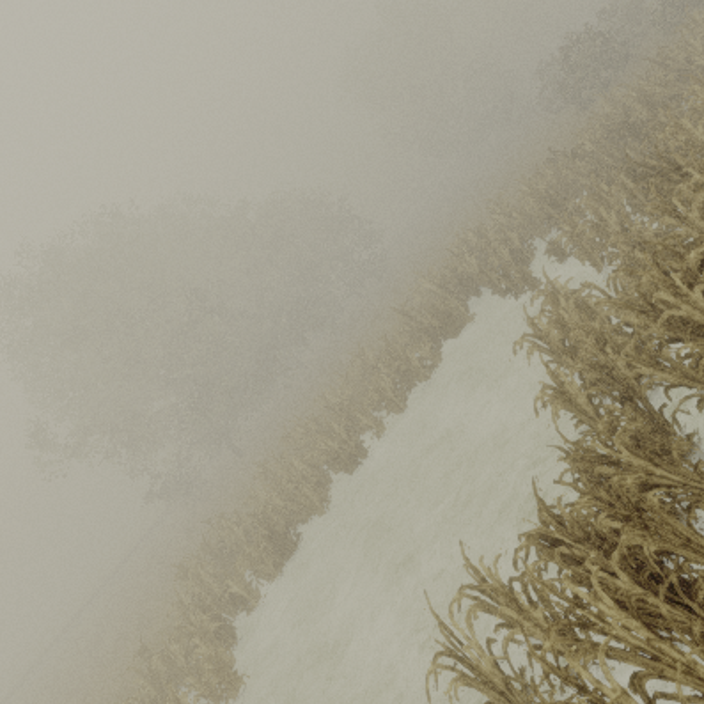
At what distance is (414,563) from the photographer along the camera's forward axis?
12206mm

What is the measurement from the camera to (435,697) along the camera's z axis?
8.96 metres

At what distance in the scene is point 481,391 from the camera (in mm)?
15863

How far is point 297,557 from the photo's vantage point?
16.8 metres

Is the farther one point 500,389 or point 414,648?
point 500,389

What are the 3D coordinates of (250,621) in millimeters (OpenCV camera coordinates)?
(-2815, 7208, 16570)

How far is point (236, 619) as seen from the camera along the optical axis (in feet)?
55.2

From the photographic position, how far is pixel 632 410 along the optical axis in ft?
24.7

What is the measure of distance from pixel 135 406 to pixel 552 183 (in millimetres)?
25831

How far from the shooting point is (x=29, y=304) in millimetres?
28161

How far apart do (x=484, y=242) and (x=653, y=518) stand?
14.7 m

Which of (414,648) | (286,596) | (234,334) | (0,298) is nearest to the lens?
(414,648)

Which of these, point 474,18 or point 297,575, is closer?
point 297,575

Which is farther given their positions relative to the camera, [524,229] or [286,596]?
[524,229]

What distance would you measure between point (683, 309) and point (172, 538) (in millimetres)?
32238

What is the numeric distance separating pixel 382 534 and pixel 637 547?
28.9 ft

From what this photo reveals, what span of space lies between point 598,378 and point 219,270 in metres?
34.7

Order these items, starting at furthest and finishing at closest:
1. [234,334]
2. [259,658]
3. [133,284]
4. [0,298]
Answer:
[234,334] > [133,284] > [0,298] > [259,658]
